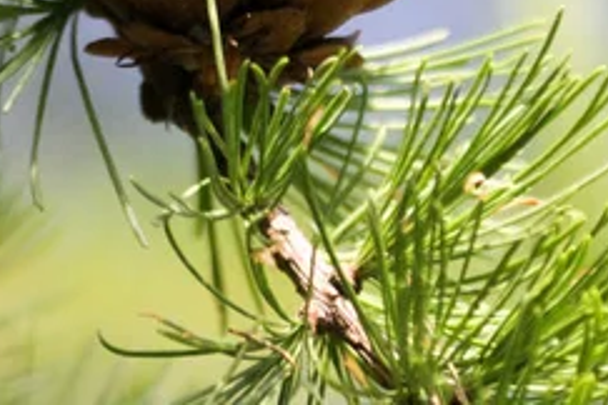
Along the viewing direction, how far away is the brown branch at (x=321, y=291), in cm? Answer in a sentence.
From where the picture was taken, the brown branch at (x=321, y=291) is about 17.1 centimeters away.
